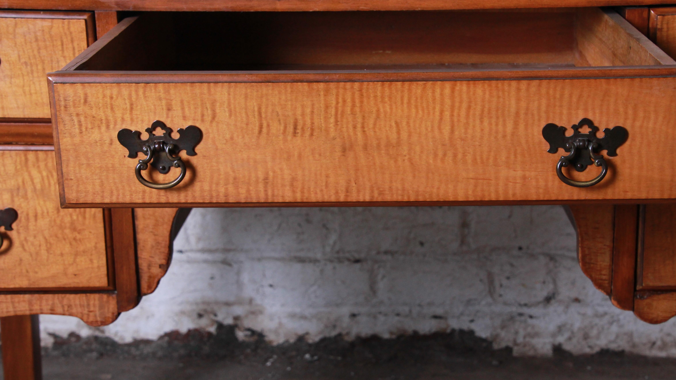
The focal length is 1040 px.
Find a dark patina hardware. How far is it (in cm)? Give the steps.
Location: (583, 148)
Endpoints: (547, 150), (624, 143)
Apparent span = √((624 - 547)² + (150 - 143)²) = 77 px
True span ≈ 7.8 cm
Distance = focal length × true span / apparent span = 1040 × 7.8 / 77 = 105.4 cm
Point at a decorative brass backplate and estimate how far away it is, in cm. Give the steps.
Location: (160, 150)
Endpoints: (128, 153), (195, 147)
Apparent span = √((195 - 128)² + (153 - 147)²) = 67 px
True span ≈ 6.9 cm
Distance = focal length × true span / apparent span = 1040 × 6.9 / 67 = 107.1 cm
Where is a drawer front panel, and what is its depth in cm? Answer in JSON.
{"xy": [370, 141], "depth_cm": 105.8}
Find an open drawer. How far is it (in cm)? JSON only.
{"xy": [371, 111], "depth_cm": 104.9}
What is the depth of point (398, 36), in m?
1.538
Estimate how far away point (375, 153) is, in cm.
106.1
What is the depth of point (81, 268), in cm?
134.5
